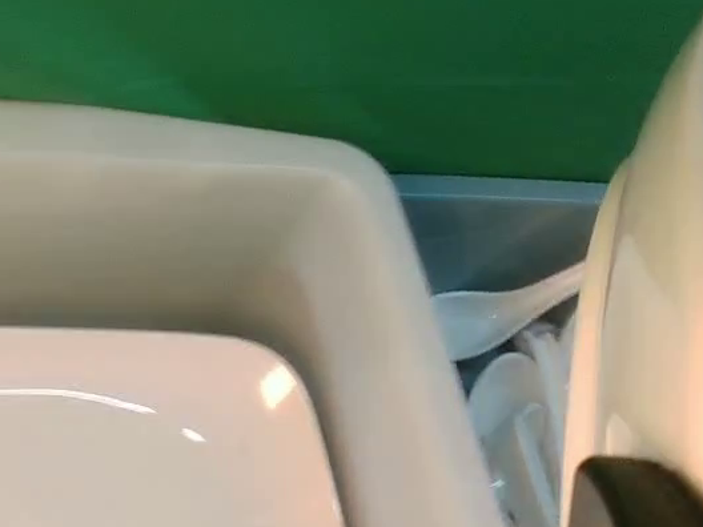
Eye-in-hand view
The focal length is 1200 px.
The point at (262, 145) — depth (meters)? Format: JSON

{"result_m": 0.481}

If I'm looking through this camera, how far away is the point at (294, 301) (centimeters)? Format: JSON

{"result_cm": 52.2}

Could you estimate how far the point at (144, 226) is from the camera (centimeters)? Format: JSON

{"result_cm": 47.6}

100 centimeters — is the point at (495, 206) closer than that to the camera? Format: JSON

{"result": true}

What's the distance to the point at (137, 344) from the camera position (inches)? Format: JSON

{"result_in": 18.8}

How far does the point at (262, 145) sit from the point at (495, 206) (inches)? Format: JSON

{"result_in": 6.4}

